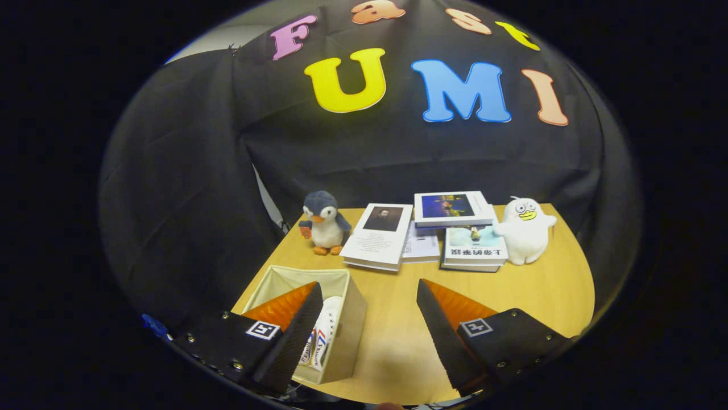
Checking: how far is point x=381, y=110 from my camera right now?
Close to 62.8cm.
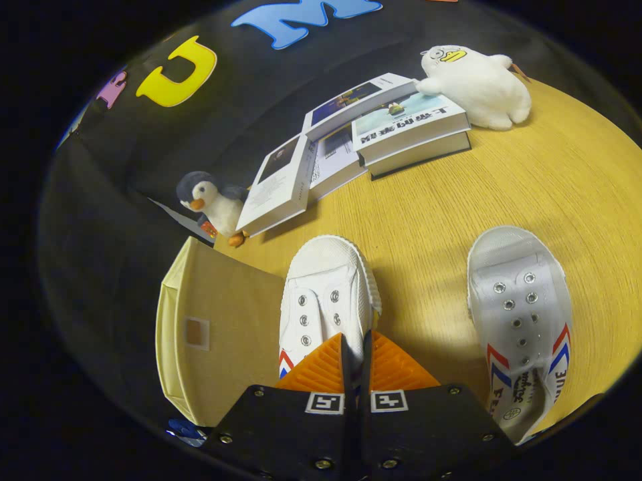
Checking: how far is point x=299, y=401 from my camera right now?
Close to 6.0cm.
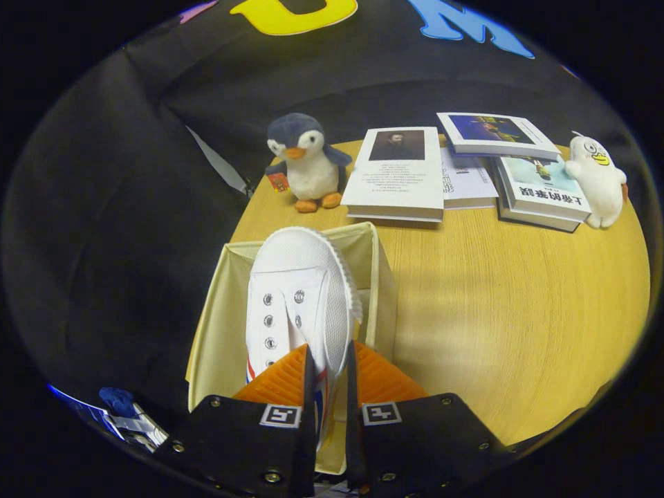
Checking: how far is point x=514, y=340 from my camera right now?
Close to 21.8cm.
